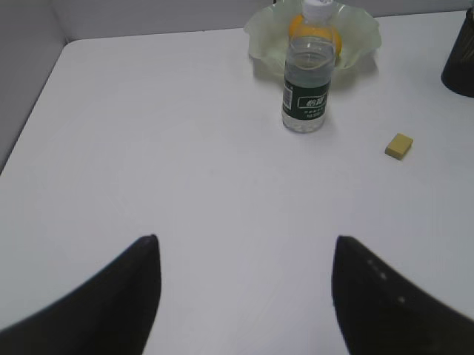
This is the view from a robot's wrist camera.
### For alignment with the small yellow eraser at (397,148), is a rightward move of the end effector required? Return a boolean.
True

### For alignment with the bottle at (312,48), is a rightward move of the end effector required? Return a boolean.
True

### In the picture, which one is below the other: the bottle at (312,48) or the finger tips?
The finger tips

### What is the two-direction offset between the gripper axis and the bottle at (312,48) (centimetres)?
Right: 8.1 cm, up: 4.7 cm

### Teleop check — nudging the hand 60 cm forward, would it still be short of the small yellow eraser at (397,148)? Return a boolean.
False

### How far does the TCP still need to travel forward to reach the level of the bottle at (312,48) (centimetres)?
Approx. 33.3 cm

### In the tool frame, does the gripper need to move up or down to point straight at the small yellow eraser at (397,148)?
Down

